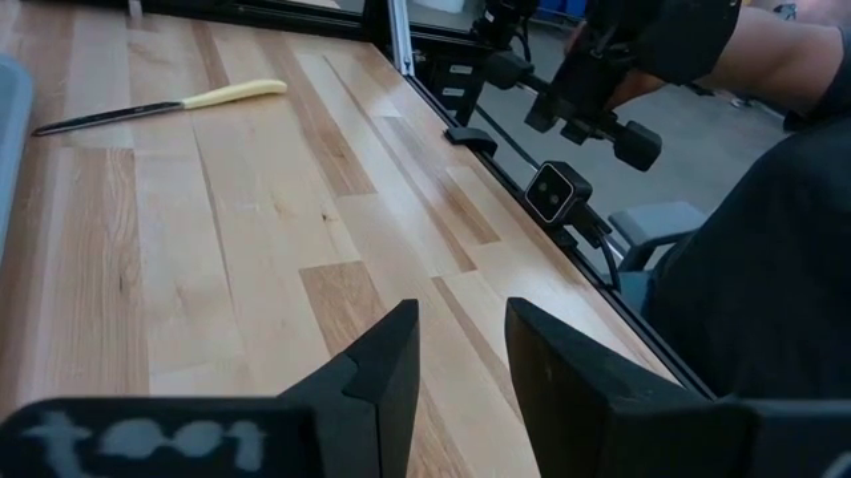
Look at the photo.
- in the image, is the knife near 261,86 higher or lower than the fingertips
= higher
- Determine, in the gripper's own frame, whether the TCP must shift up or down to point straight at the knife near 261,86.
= up
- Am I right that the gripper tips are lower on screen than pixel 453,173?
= yes
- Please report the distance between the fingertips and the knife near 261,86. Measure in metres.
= 0.41
